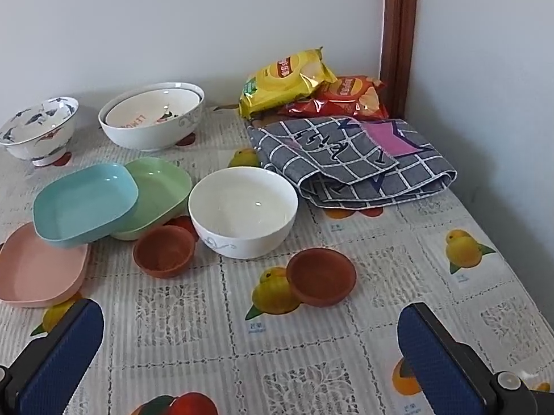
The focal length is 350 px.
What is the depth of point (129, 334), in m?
0.330
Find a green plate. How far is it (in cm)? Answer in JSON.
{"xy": [165, 187], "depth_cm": 50.8}
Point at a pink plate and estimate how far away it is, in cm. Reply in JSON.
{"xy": [36, 273], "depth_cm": 38.2}
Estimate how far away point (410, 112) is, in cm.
73.8
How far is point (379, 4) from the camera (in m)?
0.650
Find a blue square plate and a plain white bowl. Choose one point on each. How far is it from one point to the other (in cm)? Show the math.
Blue square plate: at (80, 207), depth ≈ 42.9 cm
Plain white bowl: at (241, 209), depth ≈ 43.8 cm
Gap across the image ≈ 21.6 cm
Depth gap = 43.8 - 42.9 = 0.9 cm
Total distance = sqrt(gap across the image^2 + depth gap^2) = sqrt(21.6^2 + 0.9^2) = 21.6 cm
